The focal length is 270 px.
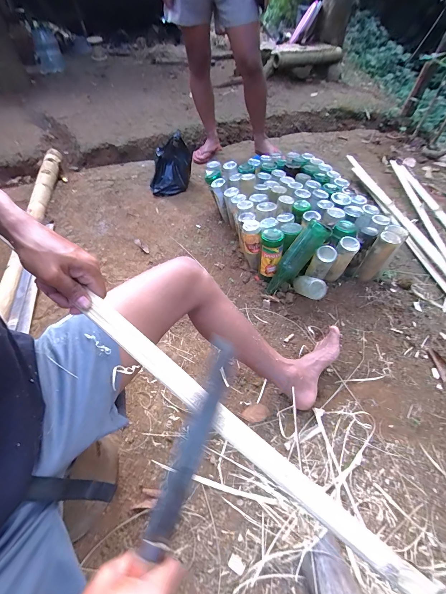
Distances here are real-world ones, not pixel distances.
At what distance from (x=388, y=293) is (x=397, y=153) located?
3.964 feet

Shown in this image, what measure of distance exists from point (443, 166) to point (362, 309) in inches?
52.04

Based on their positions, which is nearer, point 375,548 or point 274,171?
point 375,548

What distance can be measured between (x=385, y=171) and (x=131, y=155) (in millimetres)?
1755

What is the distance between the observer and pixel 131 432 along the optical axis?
67.4cm

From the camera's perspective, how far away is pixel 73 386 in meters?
0.40

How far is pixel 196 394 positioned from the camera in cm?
34.0

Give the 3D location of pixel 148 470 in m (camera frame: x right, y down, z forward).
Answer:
(-0.171, 0.403, 0.629)

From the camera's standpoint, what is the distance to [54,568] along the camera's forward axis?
32.0 cm

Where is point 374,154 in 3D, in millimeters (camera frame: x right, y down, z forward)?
(970, -917, 1745)

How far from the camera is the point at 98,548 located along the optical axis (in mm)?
545

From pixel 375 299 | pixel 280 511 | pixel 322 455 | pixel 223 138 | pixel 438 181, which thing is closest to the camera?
pixel 280 511

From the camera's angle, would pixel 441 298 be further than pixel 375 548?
Yes

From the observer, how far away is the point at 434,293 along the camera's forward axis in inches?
36.46

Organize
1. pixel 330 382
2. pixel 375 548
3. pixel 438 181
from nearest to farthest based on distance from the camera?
pixel 375 548
pixel 330 382
pixel 438 181

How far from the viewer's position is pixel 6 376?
29.6 cm

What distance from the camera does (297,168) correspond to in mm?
1113

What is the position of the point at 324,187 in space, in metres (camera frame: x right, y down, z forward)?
(0.377, -0.406, 1.005)

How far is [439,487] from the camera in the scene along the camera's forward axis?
600mm

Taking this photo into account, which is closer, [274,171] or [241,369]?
[241,369]

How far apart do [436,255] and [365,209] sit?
1.199ft

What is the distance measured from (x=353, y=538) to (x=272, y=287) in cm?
66.0

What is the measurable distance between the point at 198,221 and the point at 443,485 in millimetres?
1181
